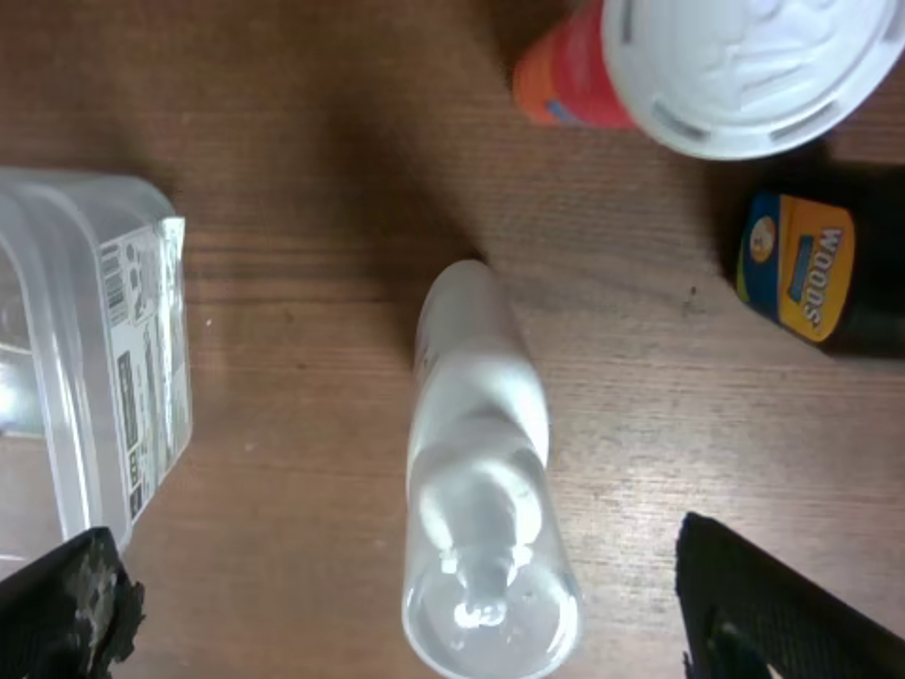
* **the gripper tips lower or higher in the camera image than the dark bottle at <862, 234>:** lower
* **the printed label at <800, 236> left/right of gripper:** right
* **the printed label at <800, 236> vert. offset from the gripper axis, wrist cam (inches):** up: 1.0
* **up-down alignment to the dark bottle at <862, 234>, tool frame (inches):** up: 1.3
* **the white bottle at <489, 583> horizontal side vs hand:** right
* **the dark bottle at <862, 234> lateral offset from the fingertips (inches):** right: 4.6
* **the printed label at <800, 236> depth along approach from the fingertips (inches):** 3.7
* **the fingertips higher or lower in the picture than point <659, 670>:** higher
